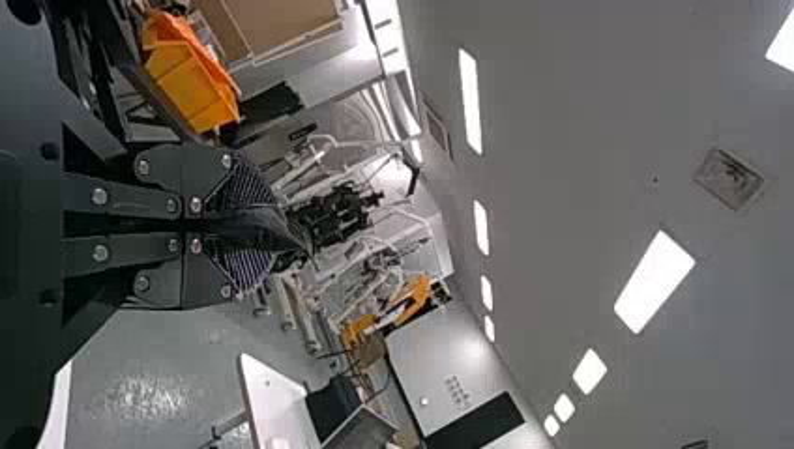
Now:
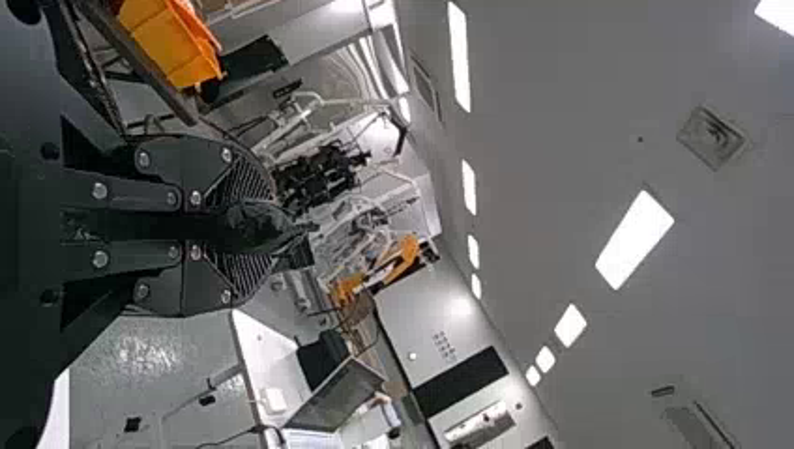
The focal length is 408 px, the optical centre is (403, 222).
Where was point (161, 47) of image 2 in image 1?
[184, 93]
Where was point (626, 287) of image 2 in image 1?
[647, 331]
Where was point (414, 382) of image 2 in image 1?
[426, 430]
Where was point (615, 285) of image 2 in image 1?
[635, 329]
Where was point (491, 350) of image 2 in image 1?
[506, 397]
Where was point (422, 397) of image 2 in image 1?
[433, 446]
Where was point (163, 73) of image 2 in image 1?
[185, 118]
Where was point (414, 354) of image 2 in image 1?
[426, 400]
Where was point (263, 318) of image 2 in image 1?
[271, 362]
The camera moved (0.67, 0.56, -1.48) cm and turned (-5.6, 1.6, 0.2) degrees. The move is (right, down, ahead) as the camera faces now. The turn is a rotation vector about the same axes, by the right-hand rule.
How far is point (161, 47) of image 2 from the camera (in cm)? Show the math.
Match in image 1: (184, 93)
Lens distortion: small
Corrected for the turn = (184, 93) rotated by (5.6, -1.6, -0.2) degrees = (160, 46)
Parallax in x = 160 - 161 = -1 px, too small to triangulate
Estimated depth ≈ 130.5 cm
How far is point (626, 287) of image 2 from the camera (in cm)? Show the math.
Match in image 1: (647, 331)
Lens distortion: small
Corrected for the turn = (647, 331) rotated by (5.6, -1.6, -0.2) degrees = (627, 287)
Parallax in x = 627 - 626 = 1 px, too small to triangulate
Estimated depth ≈ 338.1 cm
